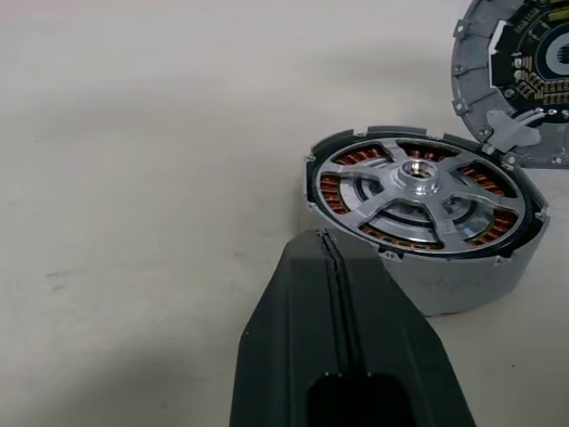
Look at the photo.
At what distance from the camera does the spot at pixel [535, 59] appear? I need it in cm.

The camera is 15.1 centimeters from the spot at pixel [535, 59].

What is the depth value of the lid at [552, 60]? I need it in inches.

It's roughly 5.8 inches from the lens.

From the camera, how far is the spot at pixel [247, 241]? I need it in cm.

I'd estimate 16.5 centimeters.

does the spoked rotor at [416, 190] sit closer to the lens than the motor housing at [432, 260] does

no

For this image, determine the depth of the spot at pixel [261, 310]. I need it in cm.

7.3 centimeters from the camera.

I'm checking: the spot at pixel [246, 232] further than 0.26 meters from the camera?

no

